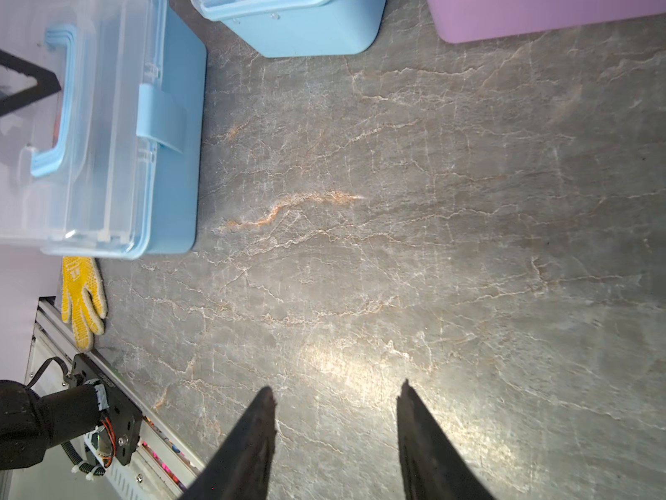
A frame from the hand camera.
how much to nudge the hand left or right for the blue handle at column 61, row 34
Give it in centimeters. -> left 25.3 cm
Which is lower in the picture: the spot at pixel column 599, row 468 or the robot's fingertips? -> the spot at pixel column 599, row 468
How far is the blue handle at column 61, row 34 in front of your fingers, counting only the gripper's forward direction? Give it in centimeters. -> roughly 24.9 cm
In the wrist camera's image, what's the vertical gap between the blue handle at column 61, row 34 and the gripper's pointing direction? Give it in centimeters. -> up 13.5 cm
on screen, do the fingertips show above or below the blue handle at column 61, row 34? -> below
